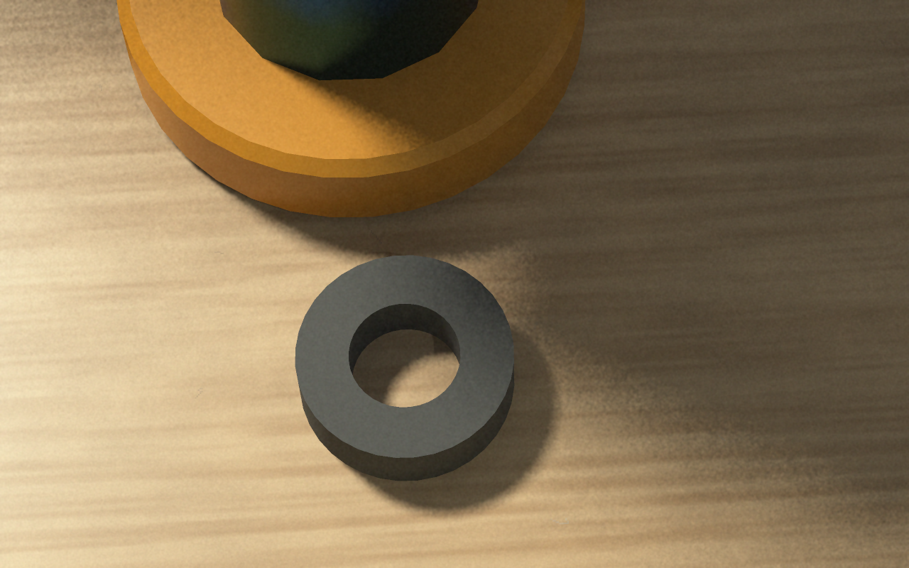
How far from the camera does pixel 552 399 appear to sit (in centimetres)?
85.6

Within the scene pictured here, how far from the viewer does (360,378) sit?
0.860 m

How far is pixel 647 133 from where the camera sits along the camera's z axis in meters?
0.890

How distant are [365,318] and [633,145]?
0.339 feet

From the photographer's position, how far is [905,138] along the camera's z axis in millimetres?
887

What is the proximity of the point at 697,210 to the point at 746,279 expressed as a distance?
0.087ft

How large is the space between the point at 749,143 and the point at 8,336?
0.228 meters

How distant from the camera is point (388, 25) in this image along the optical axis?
2.738ft

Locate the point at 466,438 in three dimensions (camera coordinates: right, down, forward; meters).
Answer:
(0.003, 0.044, 0.831)

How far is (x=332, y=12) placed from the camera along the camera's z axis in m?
0.824

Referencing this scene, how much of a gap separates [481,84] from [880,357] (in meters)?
0.141

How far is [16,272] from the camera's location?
876 millimetres

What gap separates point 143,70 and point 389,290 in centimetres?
9.9

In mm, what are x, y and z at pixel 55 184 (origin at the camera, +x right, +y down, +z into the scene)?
(-120, -30, 888)

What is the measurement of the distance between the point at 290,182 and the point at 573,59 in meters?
0.096

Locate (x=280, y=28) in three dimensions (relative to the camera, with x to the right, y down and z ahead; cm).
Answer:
(-4.9, -7.3, 84.1)

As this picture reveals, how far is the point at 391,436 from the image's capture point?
832 millimetres

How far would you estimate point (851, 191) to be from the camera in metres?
0.881
